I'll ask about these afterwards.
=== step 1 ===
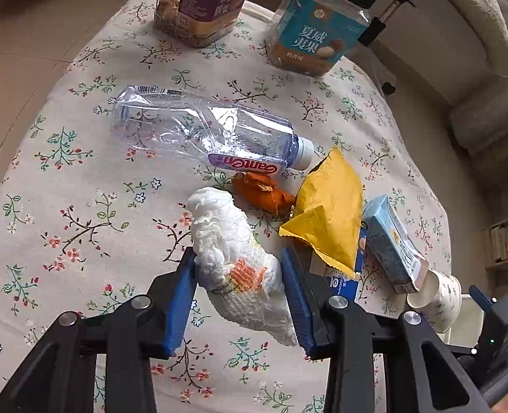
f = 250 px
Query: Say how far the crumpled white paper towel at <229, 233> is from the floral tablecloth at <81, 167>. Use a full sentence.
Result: The distance of the crumpled white paper towel at <229, 233> from the floral tablecloth at <81, 167> is about 16.3 centimetres.
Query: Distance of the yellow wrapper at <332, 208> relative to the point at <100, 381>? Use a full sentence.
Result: The distance from the point at <100, 381> to the yellow wrapper at <332, 208> is 24.3 centimetres.
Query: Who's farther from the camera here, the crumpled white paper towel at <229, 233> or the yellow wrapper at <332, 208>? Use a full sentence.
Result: Measured from the camera, the farther of the crumpled white paper towel at <229, 233> and the yellow wrapper at <332, 208> is the yellow wrapper.
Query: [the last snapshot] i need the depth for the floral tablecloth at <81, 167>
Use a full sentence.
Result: The distance between the lens and the floral tablecloth at <81, 167> is 18.0 centimetres.
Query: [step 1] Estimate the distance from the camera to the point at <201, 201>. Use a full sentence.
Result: The scene depth at the point at <201, 201> is 11.1 centimetres.
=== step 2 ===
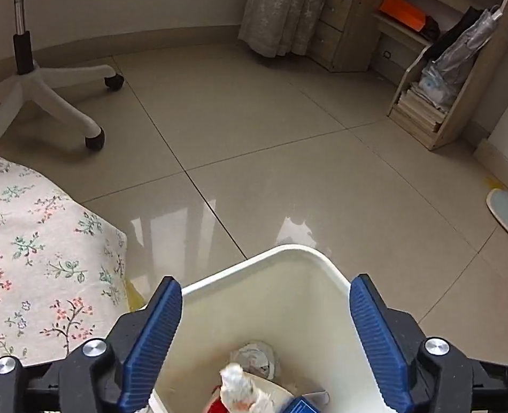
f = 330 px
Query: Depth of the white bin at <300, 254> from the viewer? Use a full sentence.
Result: In camera coordinates, the white bin at <300, 254> has a depth of 34.4 centimetres.
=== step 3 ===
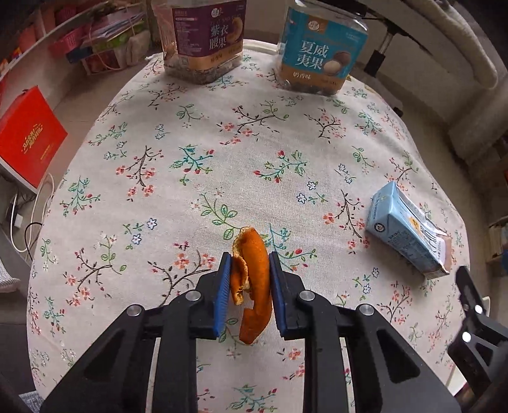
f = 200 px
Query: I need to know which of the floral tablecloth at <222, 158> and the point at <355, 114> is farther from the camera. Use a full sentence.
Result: Of the floral tablecloth at <222, 158> and the point at <355, 114>, the one farther from the camera is the point at <355, 114>.
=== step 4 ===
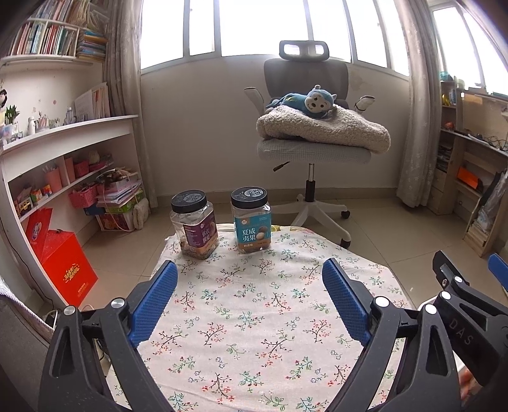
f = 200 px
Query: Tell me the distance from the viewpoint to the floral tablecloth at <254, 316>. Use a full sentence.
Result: The floral tablecloth at <254, 316> lies at roughly 34.8 centimetres from the camera.
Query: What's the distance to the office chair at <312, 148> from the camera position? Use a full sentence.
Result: Measured from the camera, the office chair at <312, 148> is 67.4 centimetres away.
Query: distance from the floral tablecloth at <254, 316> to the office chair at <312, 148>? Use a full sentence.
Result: The distance separating the floral tablecloth at <254, 316> and the office chair at <312, 148> is roughly 59.1 centimetres.
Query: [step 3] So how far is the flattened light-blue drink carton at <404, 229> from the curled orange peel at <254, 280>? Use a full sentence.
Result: The vector from the flattened light-blue drink carton at <404, 229> to the curled orange peel at <254, 280> has a length of 13.5 centimetres.
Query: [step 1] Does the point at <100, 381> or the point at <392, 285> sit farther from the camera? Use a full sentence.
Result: From the camera's viewpoint, the farther of the point at <100, 381> and the point at <392, 285> is the point at <392, 285>.
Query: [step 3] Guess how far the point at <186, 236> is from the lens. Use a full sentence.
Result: The z-distance from the camera to the point at <186, 236> is 14.2 centimetres.
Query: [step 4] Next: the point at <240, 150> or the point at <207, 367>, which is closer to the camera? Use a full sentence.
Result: Of the point at <240, 150> and the point at <207, 367>, nearest the camera position is the point at <207, 367>.
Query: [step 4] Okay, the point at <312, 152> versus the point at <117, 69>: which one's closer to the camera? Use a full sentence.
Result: Of the point at <312, 152> and the point at <117, 69>, nearest the camera position is the point at <312, 152>.
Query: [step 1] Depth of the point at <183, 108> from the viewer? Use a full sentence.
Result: From the lens, the point at <183, 108> is about 18.5 centimetres away.
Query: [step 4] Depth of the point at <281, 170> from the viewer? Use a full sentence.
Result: Seen from the camera, the point at <281, 170> lies at a depth of 135.5 centimetres.
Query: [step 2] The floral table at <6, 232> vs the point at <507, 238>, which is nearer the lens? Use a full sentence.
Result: Of the two, the floral table at <6, 232> and the point at <507, 238>, the one nearest the camera is the floral table at <6, 232>.
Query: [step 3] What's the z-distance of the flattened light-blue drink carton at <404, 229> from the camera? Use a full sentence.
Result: The range from the camera to the flattened light-blue drink carton at <404, 229> is 13.2 centimetres.
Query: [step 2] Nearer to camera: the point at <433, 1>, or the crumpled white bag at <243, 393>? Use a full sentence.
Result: Of the crumpled white bag at <243, 393> and the point at <433, 1>, the one nearer the lens is the crumpled white bag at <243, 393>.
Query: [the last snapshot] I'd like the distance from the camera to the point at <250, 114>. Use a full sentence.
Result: The point at <250, 114> appears at a camera distance of 118.1 centimetres.
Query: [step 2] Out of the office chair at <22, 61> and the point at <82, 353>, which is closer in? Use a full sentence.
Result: Depth-wise, of the office chair at <22, 61> and the point at <82, 353>, the nearer is the point at <82, 353>.
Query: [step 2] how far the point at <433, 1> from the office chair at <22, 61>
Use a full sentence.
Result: Going straight from the point at <433, 1> to the office chair at <22, 61> covers 158.1 centimetres.
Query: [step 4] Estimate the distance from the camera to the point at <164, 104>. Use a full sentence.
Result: The distance from the camera to the point at <164, 104> comes out to 111.5 centimetres.
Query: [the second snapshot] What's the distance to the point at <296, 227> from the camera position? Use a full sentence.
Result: The point at <296, 227> lies at roughly 72.8 centimetres from the camera.
